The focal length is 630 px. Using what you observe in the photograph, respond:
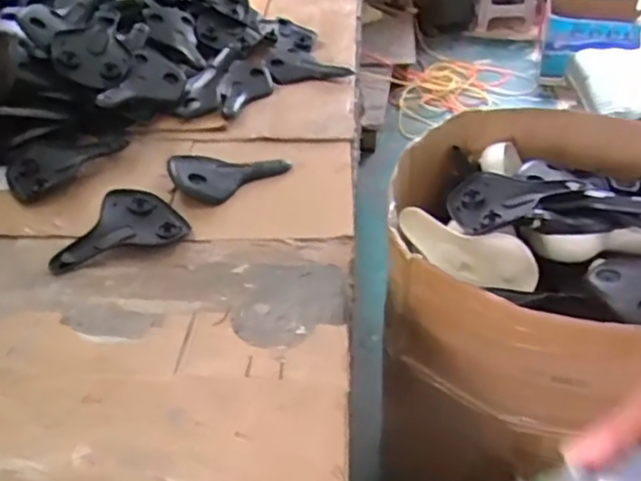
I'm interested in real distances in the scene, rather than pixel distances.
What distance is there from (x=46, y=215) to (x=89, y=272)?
238 millimetres

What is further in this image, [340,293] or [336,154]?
[336,154]

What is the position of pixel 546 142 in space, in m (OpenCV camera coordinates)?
(0.499, -0.217, 1.409)

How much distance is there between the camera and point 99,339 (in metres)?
0.919

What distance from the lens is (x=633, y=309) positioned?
40.85 inches

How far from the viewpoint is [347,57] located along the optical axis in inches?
76.35

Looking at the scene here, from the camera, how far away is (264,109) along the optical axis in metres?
1.536

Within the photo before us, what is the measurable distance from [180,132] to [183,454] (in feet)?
2.982

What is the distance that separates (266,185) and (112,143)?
37.9 cm

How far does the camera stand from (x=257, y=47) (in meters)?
1.913

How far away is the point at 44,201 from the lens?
1.284 meters

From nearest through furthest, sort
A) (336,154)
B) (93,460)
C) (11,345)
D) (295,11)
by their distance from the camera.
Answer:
1. (93,460)
2. (11,345)
3. (336,154)
4. (295,11)

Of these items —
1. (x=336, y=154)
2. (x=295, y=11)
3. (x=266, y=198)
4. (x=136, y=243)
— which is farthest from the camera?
(x=295, y=11)

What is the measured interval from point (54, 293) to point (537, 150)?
3.438 ft

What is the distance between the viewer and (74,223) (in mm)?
1217

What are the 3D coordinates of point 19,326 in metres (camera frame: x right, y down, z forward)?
(-0.458, 0.130, 0.948)

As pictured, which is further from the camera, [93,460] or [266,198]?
[266,198]

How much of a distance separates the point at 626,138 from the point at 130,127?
1.098 m

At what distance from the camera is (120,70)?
4.859 feet

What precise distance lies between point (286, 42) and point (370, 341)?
961mm

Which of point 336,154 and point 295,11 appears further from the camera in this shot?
point 295,11

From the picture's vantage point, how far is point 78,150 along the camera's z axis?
139.0cm

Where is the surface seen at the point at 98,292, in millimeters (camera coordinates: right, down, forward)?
(-370, 87, 1041)
